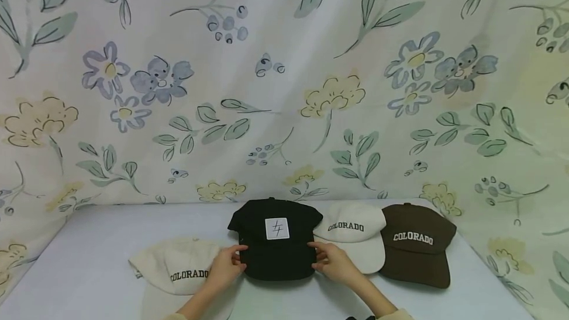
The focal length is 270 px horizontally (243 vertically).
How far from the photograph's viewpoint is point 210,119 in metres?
0.568

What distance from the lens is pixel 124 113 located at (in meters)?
0.517

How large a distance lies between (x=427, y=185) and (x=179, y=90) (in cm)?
70.1

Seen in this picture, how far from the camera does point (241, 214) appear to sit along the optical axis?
0.653 meters

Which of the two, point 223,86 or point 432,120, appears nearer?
point 223,86

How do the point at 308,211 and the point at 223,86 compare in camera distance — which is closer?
the point at 223,86

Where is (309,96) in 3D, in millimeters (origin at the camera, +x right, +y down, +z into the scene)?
(49, -146, 574)

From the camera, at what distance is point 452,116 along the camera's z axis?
2.191 feet

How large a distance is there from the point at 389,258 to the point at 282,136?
37.7 centimetres

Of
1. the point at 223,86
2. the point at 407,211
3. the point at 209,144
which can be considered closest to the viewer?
the point at 223,86

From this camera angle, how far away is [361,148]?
2.273 feet

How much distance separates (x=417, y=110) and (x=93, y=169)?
2.513ft

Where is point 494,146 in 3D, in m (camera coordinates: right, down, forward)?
(0.425, -0.031, 0.612)

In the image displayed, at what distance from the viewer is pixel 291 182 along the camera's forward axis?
73.4cm

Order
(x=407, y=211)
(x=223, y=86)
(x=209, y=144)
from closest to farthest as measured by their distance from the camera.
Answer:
(x=223, y=86)
(x=209, y=144)
(x=407, y=211)

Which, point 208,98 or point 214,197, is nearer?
point 208,98

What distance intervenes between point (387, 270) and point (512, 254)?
22.3cm

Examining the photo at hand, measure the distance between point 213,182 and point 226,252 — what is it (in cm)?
23.4

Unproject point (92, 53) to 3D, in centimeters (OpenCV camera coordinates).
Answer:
(-34.6, -21.4, 45.9)

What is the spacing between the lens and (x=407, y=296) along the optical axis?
553 millimetres

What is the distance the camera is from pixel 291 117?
0.597 meters

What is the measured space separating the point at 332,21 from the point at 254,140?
0.991 ft

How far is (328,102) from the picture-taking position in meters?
0.592
